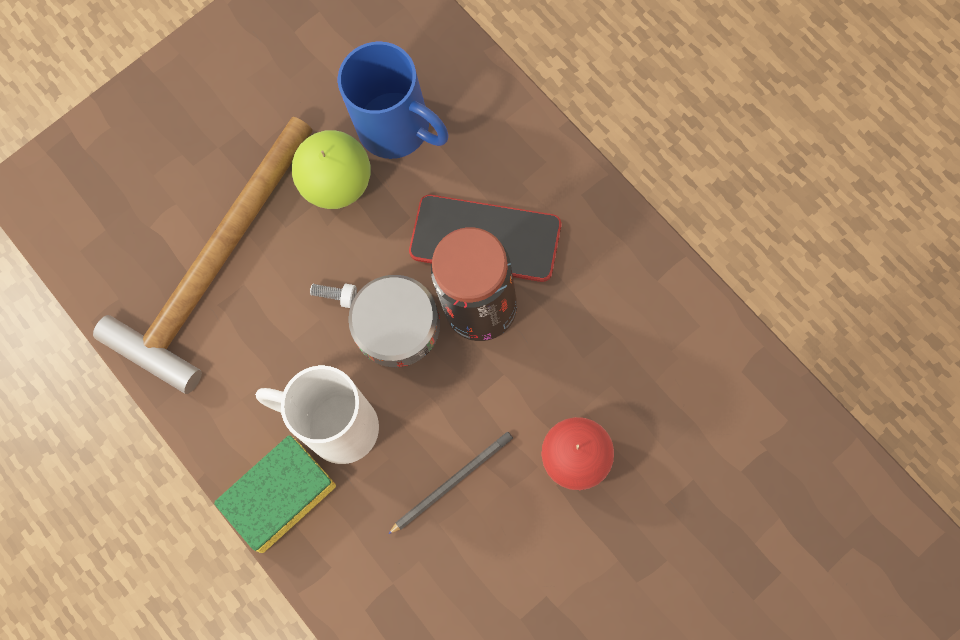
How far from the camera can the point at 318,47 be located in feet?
4.30

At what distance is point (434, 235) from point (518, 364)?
0.503 ft

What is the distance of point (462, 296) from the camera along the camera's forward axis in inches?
42.40

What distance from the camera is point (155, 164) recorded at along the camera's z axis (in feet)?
4.22

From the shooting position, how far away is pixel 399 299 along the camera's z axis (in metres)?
1.19

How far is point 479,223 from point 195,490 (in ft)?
2.94

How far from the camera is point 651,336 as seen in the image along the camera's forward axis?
1.20 metres

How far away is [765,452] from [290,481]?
1.444 ft

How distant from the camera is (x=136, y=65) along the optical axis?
4.330 ft

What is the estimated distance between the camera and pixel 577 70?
2.07m

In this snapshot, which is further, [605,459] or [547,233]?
[547,233]

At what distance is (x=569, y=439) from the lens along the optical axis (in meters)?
1.12

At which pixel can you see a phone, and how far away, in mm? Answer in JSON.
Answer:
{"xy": [507, 223], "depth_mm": 1233}

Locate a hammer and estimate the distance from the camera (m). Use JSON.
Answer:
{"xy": [202, 272], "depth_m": 1.226}

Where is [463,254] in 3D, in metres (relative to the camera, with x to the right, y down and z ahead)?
(-0.014, -0.057, 1.086)

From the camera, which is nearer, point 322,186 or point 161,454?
point 322,186

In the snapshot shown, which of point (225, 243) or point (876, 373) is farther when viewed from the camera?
point (876, 373)

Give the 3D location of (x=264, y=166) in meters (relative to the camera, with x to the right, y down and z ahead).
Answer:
(-0.215, -0.153, 1.250)

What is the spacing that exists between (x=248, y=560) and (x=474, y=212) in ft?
2.88
